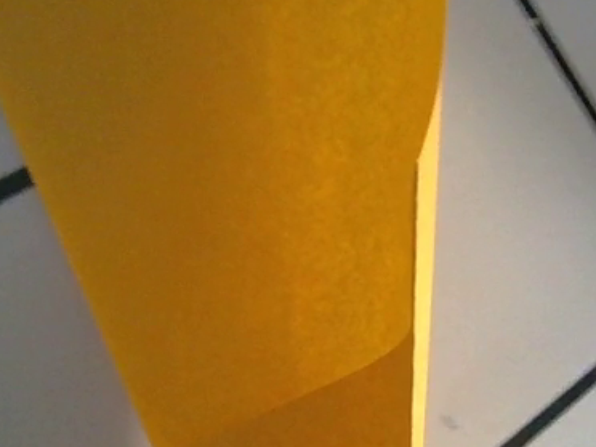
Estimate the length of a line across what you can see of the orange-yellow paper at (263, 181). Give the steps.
Real size: about 7.8 cm
Opposite edges: (72, 263), (429, 111)
Apparent size = sqrt((429 - 72)^2 + (263 - 111)^2) = 388 px
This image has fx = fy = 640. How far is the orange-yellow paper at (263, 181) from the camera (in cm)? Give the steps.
Depth = focal length * real size / apparent size = 640 * 7.8 / 388 = 12.9 cm
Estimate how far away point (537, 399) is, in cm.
14.4
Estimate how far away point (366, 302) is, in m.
0.128
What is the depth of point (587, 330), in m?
0.150
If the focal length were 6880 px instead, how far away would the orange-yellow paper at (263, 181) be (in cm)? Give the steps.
Depth = focal length * real size / apparent size = 6880 * 7.8 / 388 = 138.3 cm
